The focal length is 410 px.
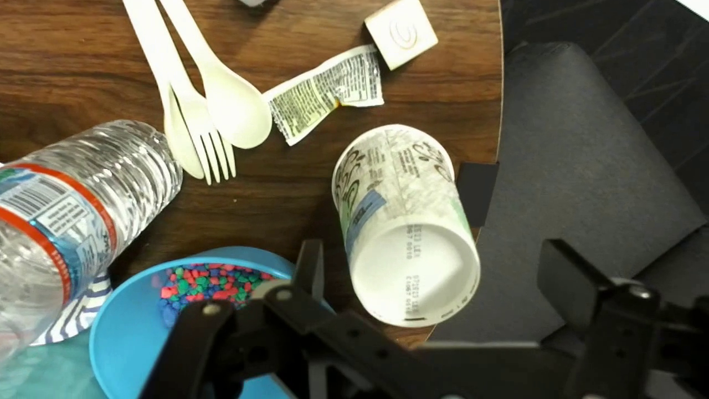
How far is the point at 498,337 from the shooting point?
4.041 feet

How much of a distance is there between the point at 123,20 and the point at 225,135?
0.090 metres

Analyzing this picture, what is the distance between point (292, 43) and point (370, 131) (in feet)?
0.249

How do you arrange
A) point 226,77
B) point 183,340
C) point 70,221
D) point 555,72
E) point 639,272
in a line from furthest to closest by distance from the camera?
1. point 639,272
2. point 555,72
3. point 226,77
4. point 70,221
5. point 183,340

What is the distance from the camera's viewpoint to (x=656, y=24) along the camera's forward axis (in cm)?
124.5

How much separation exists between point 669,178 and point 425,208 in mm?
1158

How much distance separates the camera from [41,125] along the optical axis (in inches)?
10.91

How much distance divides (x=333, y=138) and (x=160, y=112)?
4.62 inches

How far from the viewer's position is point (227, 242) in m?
0.318

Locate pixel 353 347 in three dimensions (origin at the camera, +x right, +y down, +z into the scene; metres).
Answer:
(-0.001, 0.031, 0.087)

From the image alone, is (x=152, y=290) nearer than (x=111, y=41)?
No

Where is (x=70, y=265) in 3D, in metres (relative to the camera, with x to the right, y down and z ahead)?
(-0.117, 0.026, 0.165)

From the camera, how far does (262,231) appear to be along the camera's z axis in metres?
0.316

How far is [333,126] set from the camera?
0.282 metres

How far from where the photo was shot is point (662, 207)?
109.5 cm

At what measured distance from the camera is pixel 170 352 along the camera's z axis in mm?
91

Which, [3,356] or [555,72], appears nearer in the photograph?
[3,356]
